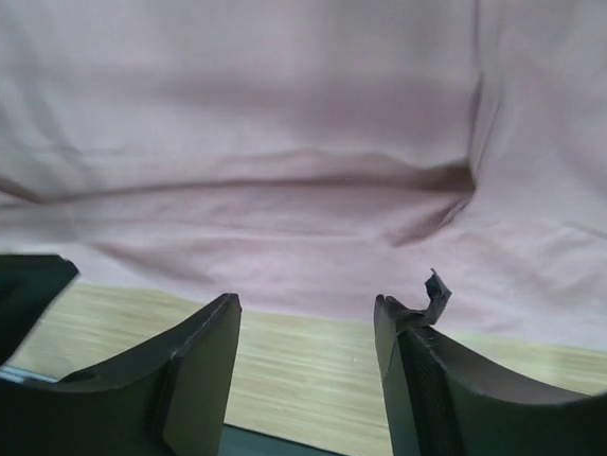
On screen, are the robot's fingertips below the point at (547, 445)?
no

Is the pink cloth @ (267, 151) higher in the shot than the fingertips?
yes

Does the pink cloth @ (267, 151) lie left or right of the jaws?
left

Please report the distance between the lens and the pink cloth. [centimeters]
21.1 centimeters

